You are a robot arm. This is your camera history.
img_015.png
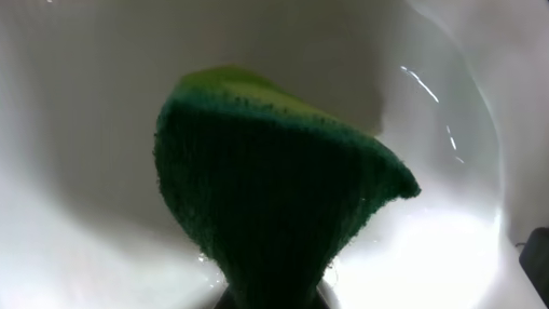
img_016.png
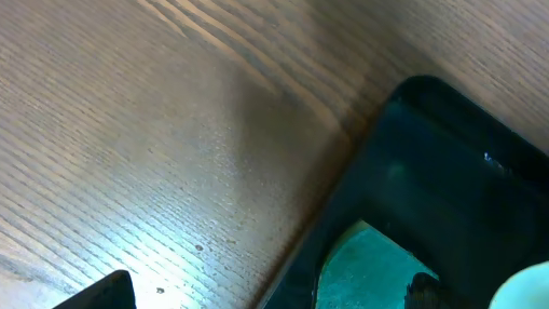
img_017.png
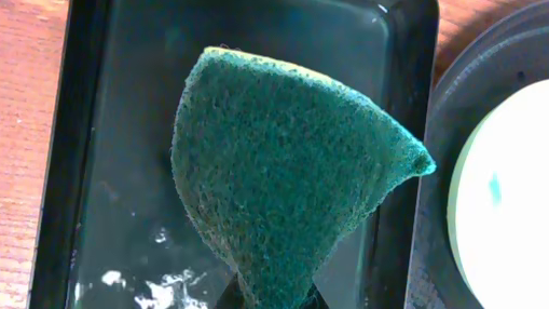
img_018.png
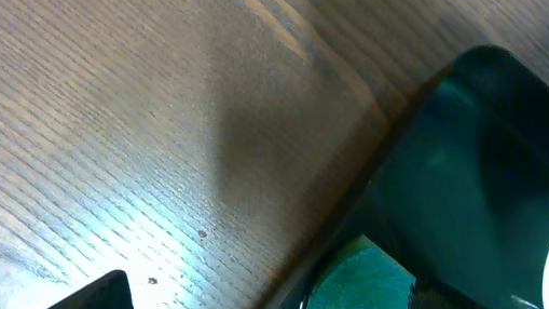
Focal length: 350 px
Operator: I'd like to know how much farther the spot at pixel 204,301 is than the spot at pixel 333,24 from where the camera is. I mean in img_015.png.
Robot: It's 2.3 centimeters deeper.
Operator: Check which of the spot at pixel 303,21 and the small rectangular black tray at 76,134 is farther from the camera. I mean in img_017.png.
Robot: The spot at pixel 303,21 sits farther back.
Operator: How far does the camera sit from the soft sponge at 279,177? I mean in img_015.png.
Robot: 6.4 centimeters from the camera.
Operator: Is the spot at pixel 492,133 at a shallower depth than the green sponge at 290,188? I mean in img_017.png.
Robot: No
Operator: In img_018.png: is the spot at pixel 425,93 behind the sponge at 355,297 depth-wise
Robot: Yes
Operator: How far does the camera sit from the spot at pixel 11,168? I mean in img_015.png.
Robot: Estimated at 8.7 centimeters.
